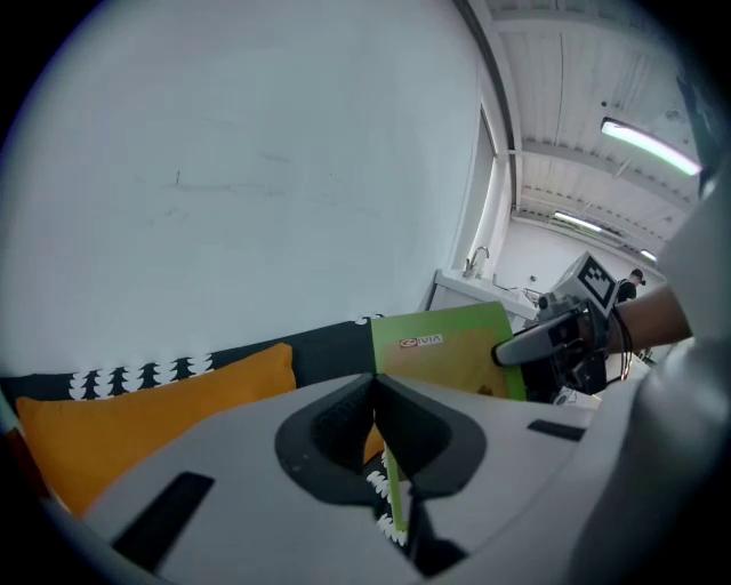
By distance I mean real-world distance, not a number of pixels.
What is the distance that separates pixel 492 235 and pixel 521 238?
243.6 centimetres

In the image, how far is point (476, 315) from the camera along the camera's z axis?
0.568 feet

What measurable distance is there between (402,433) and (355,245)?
16.05 inches

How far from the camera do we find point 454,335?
0.549ft

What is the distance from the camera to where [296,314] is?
372 mm

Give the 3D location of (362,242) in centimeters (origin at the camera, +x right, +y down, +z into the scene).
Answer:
(-1.0, -12.8, 44.3)

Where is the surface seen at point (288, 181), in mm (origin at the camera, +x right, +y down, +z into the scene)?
(-141, -199, 264)

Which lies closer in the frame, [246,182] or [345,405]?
[345,405]

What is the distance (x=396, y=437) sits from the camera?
0.260 feet

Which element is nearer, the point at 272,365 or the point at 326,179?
the point at 272,365

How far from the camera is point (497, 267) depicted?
3600mm

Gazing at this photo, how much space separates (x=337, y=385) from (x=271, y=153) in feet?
1.145

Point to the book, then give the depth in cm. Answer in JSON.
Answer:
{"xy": [441, 349], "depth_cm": 16.3}

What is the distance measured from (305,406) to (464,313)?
17.7 centimetres

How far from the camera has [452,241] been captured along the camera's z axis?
35.67 inches

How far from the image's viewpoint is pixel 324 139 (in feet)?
0.896

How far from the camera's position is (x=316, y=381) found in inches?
13.99

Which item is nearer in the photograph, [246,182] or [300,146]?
[246,182]
